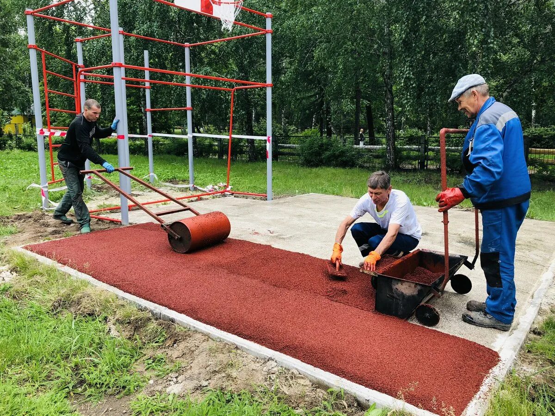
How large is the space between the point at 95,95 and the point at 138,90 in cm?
273

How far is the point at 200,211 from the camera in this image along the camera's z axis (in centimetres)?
771

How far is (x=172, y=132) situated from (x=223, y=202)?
936 inches

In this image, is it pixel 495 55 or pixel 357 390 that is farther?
pixel 495 55

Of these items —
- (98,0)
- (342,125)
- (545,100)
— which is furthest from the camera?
(342,125)

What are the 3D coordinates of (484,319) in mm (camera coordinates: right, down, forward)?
(1540, 829, 3324)

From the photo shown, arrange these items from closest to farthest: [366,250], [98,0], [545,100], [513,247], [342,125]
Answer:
[513,247] < [366,250] < [545,100] < [98,0] < [342,125]

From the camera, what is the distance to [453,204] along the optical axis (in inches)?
120

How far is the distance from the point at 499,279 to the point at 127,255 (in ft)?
11.7

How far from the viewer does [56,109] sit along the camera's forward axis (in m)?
7.75

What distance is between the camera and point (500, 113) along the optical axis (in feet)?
10.1

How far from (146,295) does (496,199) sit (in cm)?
282

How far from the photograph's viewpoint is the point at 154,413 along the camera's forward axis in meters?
2.44

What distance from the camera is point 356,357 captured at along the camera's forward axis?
9.10ft

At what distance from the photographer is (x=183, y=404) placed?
248 centimetres

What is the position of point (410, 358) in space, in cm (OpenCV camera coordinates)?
(83, 94, 277)

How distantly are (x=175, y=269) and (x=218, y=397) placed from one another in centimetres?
204

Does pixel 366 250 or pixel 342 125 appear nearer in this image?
pixel 366 250

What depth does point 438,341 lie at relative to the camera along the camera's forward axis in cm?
301

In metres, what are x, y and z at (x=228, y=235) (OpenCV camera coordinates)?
(-0.62, 0.35, 5.72)

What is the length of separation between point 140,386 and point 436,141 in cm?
1549

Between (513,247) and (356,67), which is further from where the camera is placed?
(356,67)

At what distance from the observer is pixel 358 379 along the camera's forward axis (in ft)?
8.44
